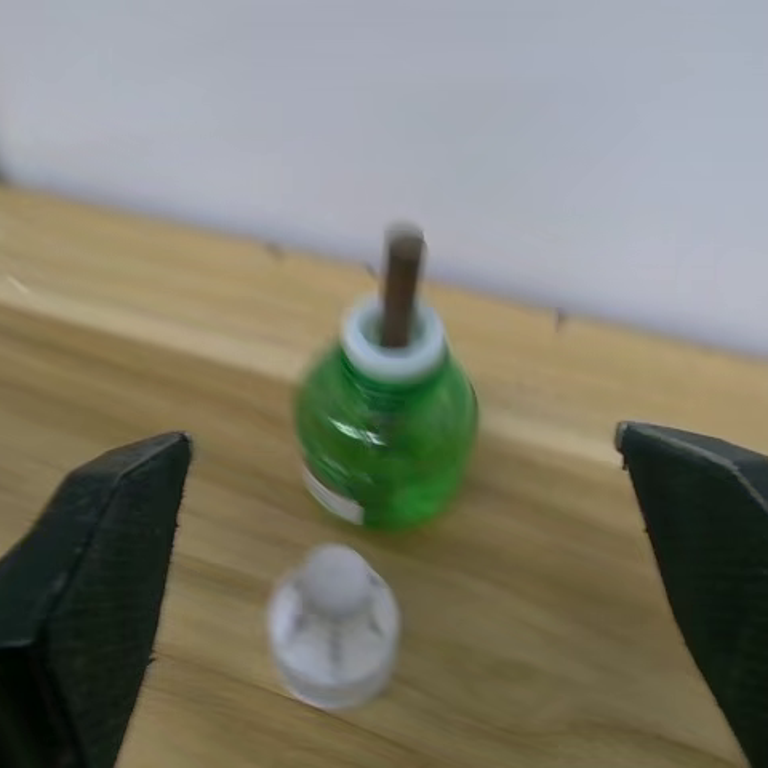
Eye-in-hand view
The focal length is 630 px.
the small whitish cap, width
Measure in millimetres. Answer in JSON.
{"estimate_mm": 28}

I want to know how far the small whitish cap is from the camera. Measure in millimetres. Answer in JSON.
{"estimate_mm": 124}

